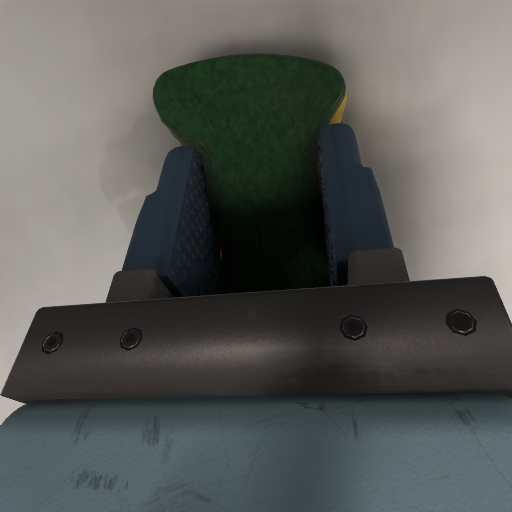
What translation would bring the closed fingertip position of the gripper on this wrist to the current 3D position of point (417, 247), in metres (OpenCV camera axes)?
(0.063, 0.025, 0.014)

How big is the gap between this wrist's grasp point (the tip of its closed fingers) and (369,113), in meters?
0.05

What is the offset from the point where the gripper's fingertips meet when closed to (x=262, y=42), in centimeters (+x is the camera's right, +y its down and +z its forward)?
(-0.1, -5.2, 0.3)

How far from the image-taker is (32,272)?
6.78 inches

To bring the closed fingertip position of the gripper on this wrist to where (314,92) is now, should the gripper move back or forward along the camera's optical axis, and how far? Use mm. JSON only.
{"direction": "back", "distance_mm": 23}

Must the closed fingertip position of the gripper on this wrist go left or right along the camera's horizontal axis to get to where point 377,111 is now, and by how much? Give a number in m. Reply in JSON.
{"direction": "right", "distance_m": 0.043}

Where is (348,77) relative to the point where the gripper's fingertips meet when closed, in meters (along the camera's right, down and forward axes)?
(0.031, -0.038, 0.002)

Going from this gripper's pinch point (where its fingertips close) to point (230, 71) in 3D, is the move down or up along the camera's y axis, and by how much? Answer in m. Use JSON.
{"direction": "up", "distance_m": 0.028}

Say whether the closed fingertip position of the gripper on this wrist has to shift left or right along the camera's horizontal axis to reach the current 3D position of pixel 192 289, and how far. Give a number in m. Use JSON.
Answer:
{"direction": "left", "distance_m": 0.022}

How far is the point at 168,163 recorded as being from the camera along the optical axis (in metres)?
0.11

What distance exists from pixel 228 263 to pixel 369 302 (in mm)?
70

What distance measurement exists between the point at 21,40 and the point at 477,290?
7.32 inches

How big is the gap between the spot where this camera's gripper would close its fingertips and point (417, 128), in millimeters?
61

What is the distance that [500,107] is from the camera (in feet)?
0.41

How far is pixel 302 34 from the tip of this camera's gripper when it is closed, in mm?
55

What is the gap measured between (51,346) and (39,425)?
0.051 feet

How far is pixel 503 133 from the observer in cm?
12.8

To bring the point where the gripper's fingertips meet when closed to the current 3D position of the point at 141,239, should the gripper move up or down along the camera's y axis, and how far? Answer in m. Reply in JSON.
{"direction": "down", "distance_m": 0.024}

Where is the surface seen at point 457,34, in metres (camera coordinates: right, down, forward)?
(0.071, -0.078, 0.122)

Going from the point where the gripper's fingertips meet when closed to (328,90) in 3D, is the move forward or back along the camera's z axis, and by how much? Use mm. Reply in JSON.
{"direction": "back", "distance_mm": 23}
